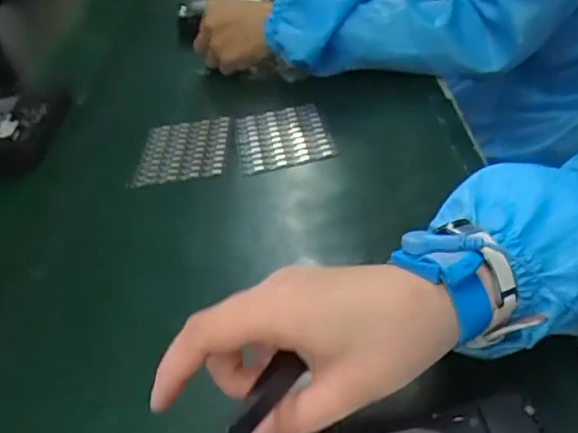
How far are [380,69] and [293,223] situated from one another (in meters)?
0.221

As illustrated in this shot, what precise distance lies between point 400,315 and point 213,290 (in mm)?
181

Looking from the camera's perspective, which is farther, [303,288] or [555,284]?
[555,284]

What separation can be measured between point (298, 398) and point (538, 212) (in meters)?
0.147

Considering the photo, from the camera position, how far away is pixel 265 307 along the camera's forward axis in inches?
9.15

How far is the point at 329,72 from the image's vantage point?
0.583 m

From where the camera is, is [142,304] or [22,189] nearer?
[142,304]

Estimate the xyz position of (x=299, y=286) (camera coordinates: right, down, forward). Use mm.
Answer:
(4, 29, 238)

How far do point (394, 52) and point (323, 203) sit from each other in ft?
0.610

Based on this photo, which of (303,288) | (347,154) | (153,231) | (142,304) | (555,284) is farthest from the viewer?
(347,154)

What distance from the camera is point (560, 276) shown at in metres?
0.266

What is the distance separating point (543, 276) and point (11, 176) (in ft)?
1.454

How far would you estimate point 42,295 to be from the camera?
413 millimetres

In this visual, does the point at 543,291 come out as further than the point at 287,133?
No

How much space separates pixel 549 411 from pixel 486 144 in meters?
0.480

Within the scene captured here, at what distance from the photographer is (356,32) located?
54.4cm

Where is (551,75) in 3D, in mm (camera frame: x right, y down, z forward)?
(299, -160, 657)

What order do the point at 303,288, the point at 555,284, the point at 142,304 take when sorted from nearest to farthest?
1. the point at 303,288
2. the point at 555,284
3. the point at 142,304

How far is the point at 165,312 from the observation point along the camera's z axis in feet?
1.276

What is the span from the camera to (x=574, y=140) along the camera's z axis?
697 millimetres

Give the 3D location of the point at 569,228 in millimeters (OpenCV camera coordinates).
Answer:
(132, 6, 271)

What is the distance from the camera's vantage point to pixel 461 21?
50.9cm

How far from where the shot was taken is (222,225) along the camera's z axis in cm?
44.0
